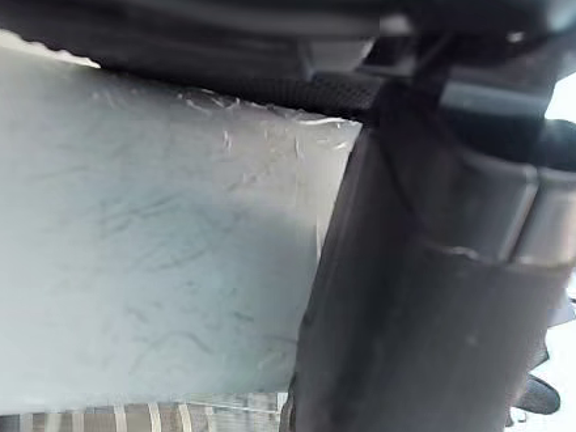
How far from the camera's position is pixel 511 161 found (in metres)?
0.043

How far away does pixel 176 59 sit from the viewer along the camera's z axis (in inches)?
2.56

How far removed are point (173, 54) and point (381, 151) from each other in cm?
3.6

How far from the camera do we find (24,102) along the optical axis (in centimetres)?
7.5

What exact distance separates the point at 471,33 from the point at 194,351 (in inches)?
2.89

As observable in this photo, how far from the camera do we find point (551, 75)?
5.0 cm

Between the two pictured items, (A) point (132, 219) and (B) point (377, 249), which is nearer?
(B) point (377, 249)

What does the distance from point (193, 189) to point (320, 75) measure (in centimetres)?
3.4

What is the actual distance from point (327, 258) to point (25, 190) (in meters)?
0.056

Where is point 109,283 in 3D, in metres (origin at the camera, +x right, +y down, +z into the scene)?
(-0.033, 0.013, 0.078)

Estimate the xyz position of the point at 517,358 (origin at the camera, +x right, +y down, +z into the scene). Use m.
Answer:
(0.032, 0.020, 0.055)

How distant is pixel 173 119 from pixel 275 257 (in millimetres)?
34

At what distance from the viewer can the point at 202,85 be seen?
3.15 inches

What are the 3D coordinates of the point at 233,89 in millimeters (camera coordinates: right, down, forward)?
(-11, -26, 81)

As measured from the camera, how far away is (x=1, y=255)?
0.076 meters

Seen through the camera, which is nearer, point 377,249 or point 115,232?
point 377,249

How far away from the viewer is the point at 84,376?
0.268 feet

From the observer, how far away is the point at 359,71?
2.41 inches

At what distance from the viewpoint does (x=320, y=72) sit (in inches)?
2.50

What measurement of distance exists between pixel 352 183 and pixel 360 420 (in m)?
0.037
